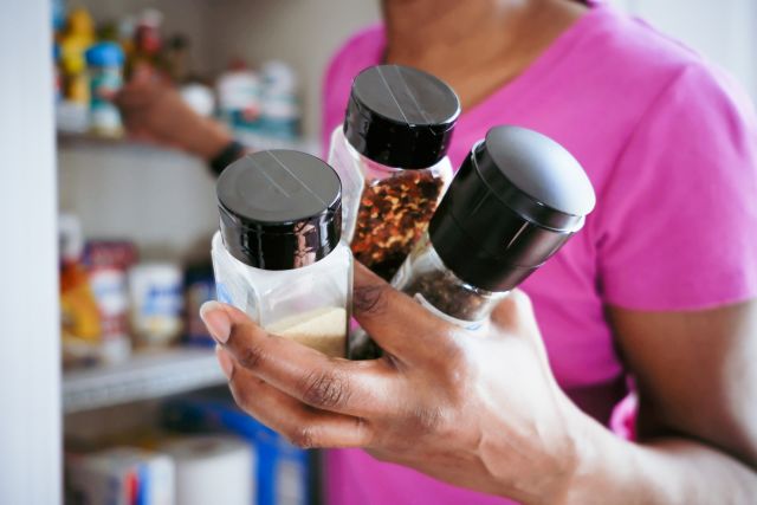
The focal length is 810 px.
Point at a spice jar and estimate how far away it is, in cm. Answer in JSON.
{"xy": [492, 228], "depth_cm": 31.2}
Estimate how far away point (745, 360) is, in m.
0.44
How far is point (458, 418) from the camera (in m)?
0.34
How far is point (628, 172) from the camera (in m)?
0.45
